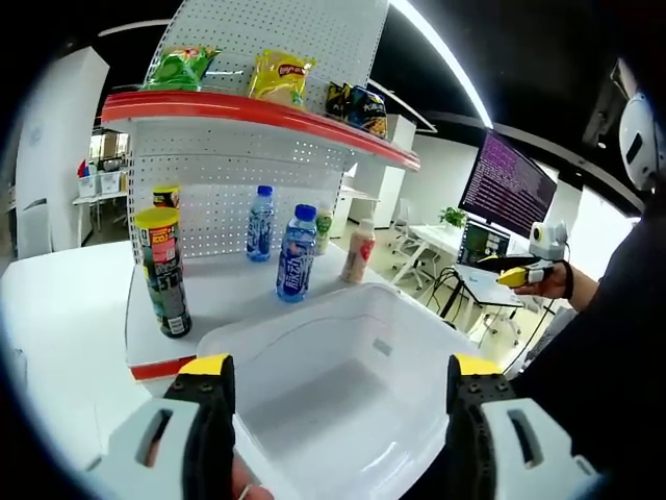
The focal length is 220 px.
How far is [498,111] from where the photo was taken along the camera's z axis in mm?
2325

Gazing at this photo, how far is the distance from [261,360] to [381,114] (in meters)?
0.633

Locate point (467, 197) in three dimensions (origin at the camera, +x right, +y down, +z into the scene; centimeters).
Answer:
(49.1, -21.3, 72.0)

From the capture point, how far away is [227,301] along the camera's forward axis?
409 mm

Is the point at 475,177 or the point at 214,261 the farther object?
the point at 475,177

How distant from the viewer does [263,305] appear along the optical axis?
0.433 m

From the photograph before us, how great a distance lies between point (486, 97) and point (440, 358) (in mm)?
3797

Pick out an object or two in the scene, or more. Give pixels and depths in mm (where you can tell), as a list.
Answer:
- counter [74, 332]
- white basket [343, 386]: 455 mm
- green bag [179, 65]
- yellow bag [279, 75]: 320 mm
- monitor [504, 188]: 694 mm
- red shelf [239, 109]: 228 mm

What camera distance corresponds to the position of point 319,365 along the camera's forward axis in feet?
1.473

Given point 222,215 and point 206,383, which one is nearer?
point 206,383

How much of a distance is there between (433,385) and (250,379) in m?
0.378

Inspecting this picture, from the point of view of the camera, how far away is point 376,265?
9.897 feet

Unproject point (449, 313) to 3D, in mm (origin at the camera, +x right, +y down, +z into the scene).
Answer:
(1276, 699, 2268)

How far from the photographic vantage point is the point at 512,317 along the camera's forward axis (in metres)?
2.126

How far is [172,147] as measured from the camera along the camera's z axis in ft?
1.230

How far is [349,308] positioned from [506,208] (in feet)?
2.702

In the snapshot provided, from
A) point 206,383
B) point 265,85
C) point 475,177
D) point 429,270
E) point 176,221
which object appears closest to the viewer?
point 206,383

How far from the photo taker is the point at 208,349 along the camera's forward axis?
232 millimetres
